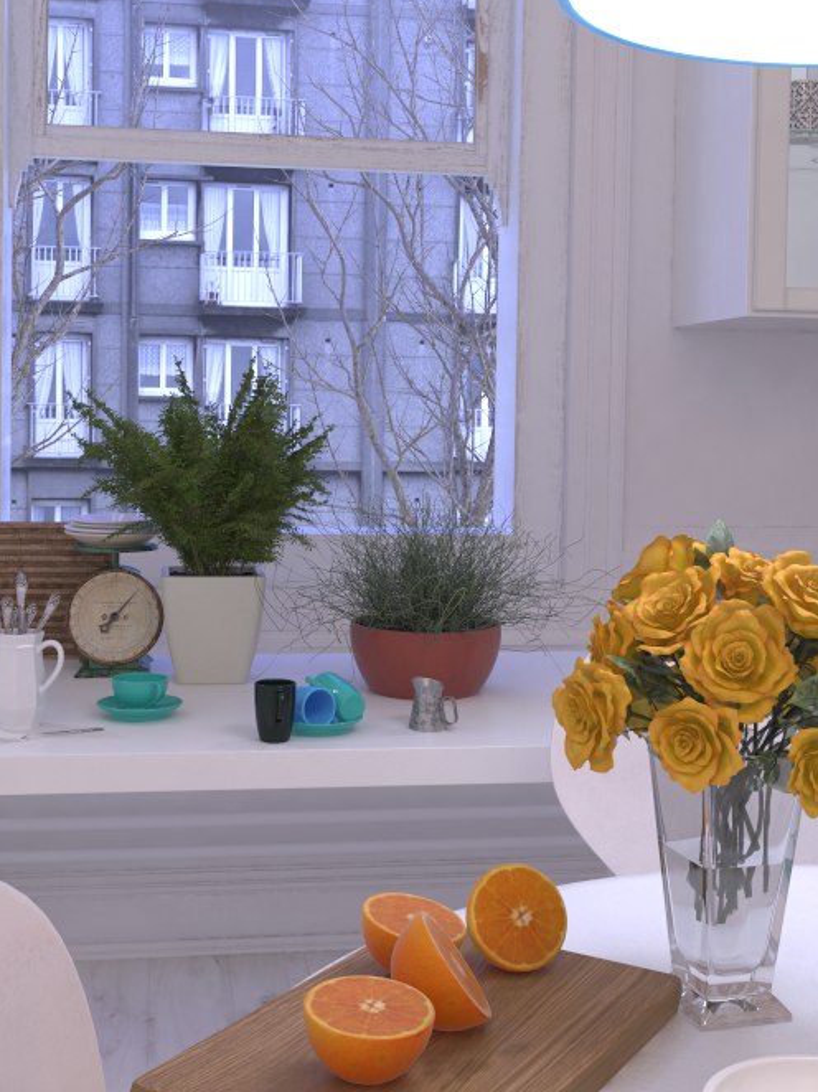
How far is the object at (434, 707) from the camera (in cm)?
202.3
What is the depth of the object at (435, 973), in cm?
99.0
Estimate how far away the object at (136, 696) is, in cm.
206.9
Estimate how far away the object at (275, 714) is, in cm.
192.6
